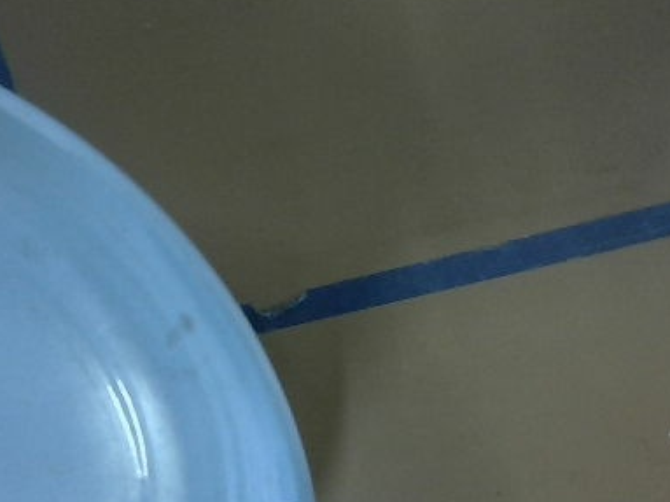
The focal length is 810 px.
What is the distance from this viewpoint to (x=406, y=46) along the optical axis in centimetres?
22.7

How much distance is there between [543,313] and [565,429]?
0.037 m

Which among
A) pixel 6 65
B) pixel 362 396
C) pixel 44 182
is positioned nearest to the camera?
pixel 44 182

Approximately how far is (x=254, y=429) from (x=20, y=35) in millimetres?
135

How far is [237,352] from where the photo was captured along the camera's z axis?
0.155 m

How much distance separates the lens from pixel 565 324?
24.5 centimetres

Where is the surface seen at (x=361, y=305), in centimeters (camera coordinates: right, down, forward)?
(0.8, 1.6, 24.0)

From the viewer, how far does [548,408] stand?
250 mm

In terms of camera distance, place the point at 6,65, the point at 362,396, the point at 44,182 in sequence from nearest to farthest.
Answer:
the point at 44,182 < the point at 6,65 < the point at 362,396

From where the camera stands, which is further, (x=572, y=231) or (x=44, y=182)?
(x=572, y=231)

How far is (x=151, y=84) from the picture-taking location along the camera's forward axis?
0.736 ft

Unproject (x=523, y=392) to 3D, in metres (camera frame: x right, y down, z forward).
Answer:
(0.056, 0.042, 0.248)

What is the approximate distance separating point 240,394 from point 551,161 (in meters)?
0.123

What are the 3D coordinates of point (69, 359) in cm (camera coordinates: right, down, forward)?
(-5.6, 2.3, 16.7)

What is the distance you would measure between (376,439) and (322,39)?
0.119m

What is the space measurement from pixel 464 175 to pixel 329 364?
2.65 inches

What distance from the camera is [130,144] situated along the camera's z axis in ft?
0.745

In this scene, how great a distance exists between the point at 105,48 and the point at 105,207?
8.5cm

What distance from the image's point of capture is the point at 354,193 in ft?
0.766

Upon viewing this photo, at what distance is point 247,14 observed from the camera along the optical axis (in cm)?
22.2

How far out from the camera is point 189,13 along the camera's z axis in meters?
0.221

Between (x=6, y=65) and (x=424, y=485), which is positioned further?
(x=424, y=485)

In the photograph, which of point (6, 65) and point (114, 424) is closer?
point (114, 424)
